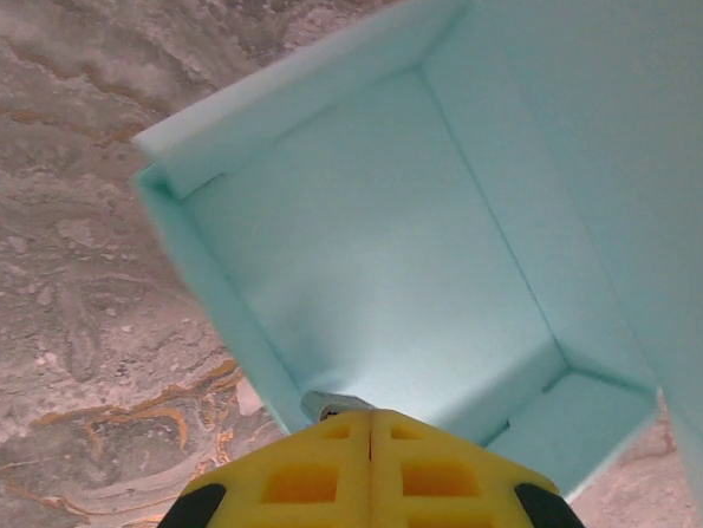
The point at (x=119, y=499) closer than the point at (x=255, y=471)?
No.
Looking from the camera, how much further away is the point at (x=535, y=271) than the point at (x=279, y=477)?
Roughly 0.107 metres.
Check which of the point at (x=229, y=347) and the point at (x=365, y=432) is farther from the camera.
The point at (x=229, y=347).
Range to the point at (x=544, y=226)?
Roughly 0.160 metres.
